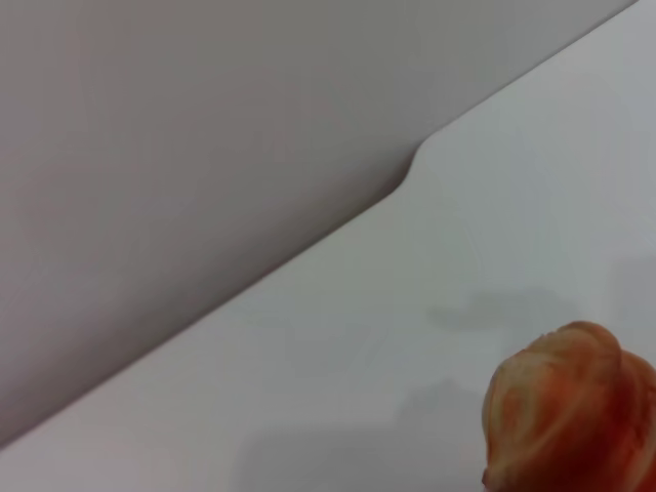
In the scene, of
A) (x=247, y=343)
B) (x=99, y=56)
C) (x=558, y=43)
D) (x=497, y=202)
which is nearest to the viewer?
(x=99, y=56)

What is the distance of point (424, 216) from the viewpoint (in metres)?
0.418

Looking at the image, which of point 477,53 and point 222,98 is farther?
point 477,53

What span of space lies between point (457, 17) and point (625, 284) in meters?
0.196

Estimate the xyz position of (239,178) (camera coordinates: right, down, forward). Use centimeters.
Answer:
(-4.8, -4.1, 36.9)

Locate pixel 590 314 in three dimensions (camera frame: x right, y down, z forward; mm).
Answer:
(153, 37, 357)

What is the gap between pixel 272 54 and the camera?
33.1 centimetres

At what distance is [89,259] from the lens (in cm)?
33.6

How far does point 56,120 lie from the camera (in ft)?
0.917

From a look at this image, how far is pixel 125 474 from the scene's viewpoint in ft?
1.071

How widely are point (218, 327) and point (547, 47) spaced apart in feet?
1.118

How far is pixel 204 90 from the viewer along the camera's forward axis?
1.043 feet

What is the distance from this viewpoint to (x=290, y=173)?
0.395 meters

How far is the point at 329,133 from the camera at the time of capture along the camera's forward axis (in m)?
0.396

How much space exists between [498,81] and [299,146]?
0.190m

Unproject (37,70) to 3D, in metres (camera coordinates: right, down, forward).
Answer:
(-0.118, -0.074, 0.262)

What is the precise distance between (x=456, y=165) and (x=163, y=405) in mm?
254

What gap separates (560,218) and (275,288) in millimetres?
188

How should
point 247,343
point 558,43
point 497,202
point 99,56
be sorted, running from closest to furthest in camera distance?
point 99,56 < point 247,343 < point 497,202 < point 558,43

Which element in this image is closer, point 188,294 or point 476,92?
point 188,294

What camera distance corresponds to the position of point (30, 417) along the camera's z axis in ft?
1.228

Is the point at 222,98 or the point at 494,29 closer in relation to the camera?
the point at 222,98

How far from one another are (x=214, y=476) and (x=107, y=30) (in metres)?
0.219
